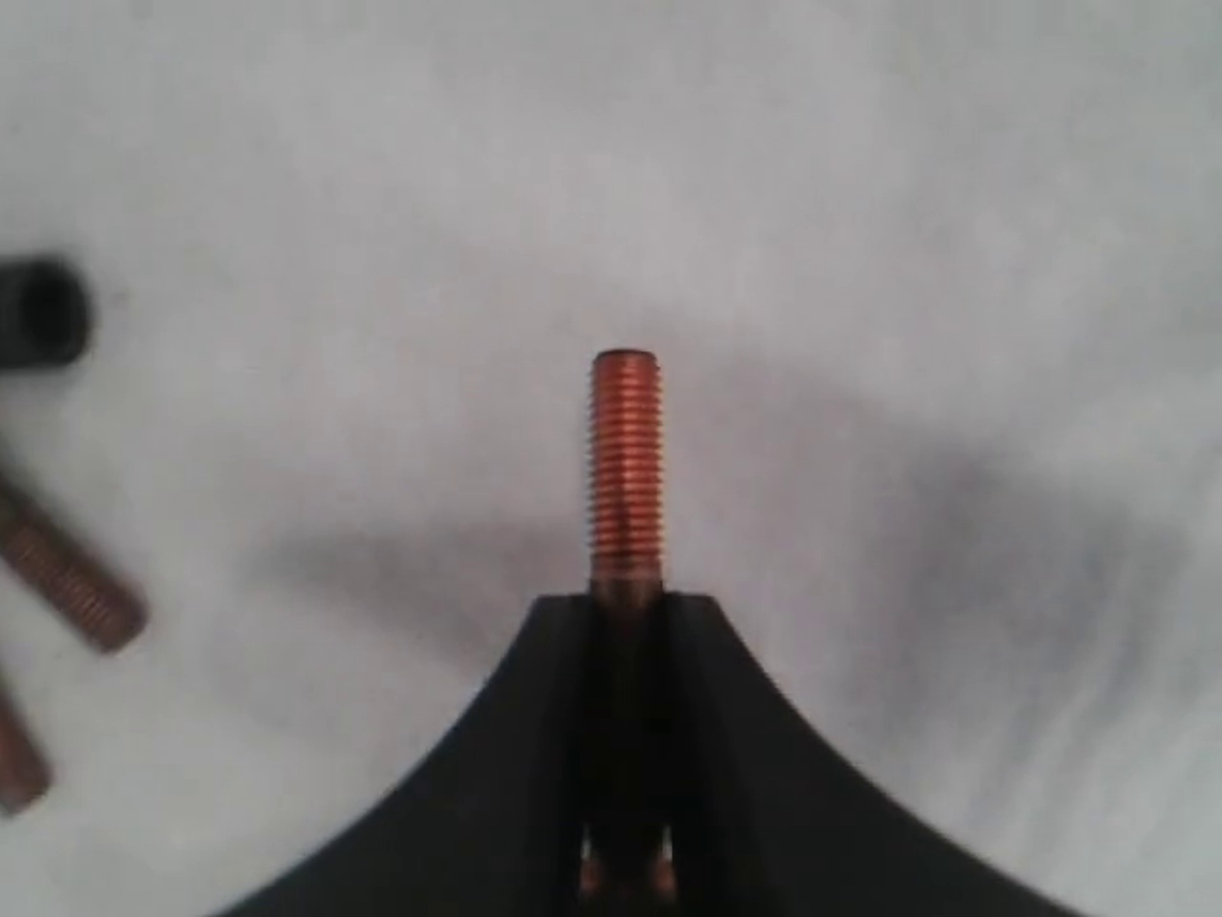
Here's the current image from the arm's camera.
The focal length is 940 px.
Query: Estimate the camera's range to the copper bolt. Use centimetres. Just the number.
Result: 11.0
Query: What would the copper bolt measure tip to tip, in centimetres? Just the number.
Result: 2.7
